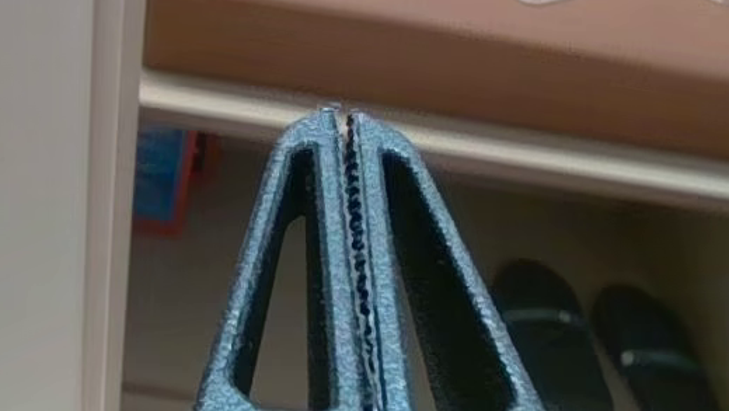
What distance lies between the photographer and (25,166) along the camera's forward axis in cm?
51.4

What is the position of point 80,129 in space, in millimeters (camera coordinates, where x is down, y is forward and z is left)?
(-43, 497, 161)

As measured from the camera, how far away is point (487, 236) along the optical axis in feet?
4.33

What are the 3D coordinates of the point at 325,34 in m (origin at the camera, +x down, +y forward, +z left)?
(-0.152, 0.805, 0.037)

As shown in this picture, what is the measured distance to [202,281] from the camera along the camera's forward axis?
1.12 metres

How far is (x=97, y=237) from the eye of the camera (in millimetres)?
548

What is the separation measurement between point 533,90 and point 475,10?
0.295ft

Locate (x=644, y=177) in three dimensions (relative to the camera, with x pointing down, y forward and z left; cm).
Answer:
(-2.6, 85.1, -24.6)

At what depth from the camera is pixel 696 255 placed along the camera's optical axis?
119.9 centimetres

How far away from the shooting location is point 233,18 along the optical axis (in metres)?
0.79

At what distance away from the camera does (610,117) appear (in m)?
0.86

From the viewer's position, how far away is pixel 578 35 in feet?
2.76

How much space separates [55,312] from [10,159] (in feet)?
0.39

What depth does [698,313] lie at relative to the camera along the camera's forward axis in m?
1.18
